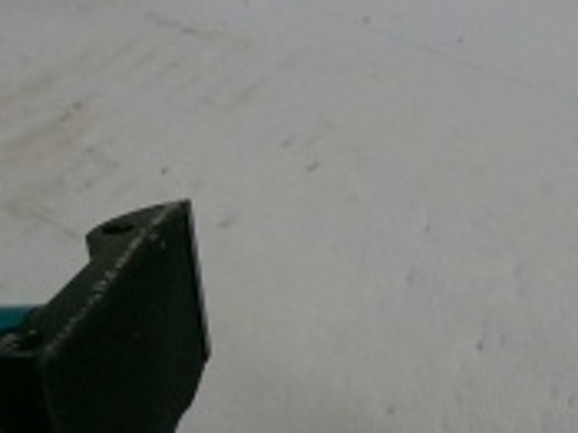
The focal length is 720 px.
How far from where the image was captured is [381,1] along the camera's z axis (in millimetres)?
292

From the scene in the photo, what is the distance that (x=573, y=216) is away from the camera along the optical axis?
196 millimetres

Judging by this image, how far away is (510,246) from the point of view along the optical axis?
190 mm

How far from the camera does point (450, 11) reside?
0.282 metres

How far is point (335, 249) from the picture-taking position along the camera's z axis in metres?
0.196

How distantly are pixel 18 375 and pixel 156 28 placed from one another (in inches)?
9.14

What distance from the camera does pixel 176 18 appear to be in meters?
0.294

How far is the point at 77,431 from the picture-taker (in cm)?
7.8

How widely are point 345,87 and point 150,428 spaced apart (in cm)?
17.7

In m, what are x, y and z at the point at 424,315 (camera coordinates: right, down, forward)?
(0.034, 0.025, 0.176)

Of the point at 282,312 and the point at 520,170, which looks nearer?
the point at 282,312

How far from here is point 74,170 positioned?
0.231 meters

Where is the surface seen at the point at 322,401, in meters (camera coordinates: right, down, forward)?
(0.008, 0.042, 0.162)

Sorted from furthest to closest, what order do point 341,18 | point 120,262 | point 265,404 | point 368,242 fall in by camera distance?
point 341,18 > point 368,242 > point 265,404 > point 120,262

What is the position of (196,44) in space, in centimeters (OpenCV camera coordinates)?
(-3.2, -6.2, 27.8)

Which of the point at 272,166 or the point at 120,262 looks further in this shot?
the point at 272,166

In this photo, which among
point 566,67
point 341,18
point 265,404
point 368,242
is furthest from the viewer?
point 341,18

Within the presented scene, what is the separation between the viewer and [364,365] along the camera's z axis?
0.168 meters

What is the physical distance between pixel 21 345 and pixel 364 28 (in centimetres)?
22.5

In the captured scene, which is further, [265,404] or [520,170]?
[520,170]

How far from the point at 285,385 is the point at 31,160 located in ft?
0.383

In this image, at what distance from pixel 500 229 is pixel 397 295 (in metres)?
0.037
